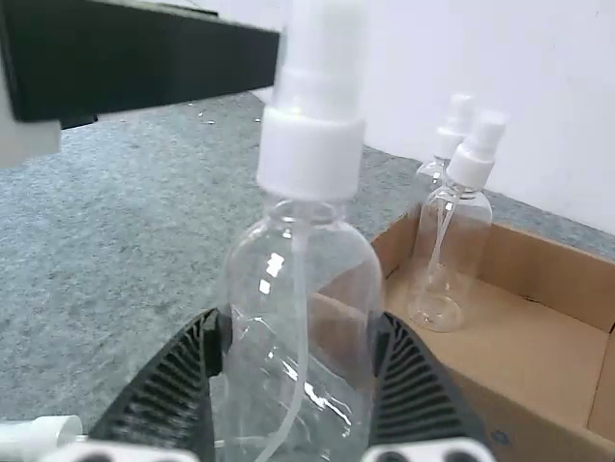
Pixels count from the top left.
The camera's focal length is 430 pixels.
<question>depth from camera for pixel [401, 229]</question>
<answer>0.389 m</answer>
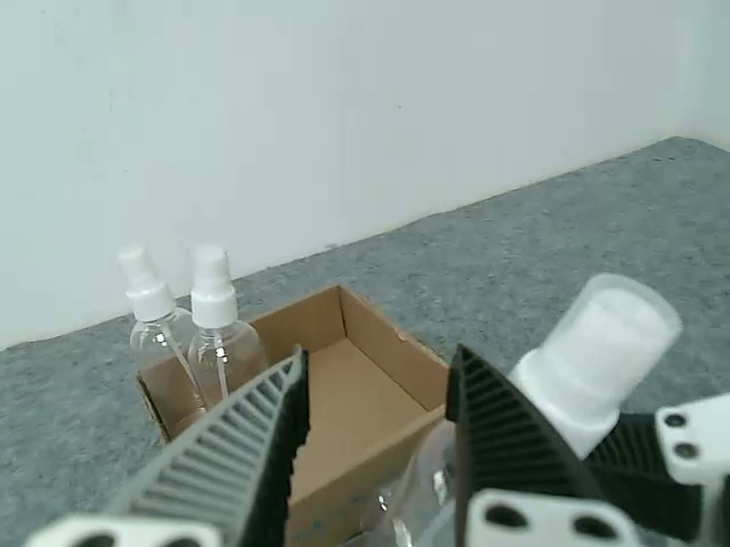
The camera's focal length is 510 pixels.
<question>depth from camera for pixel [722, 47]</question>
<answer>0.702 m</answer>
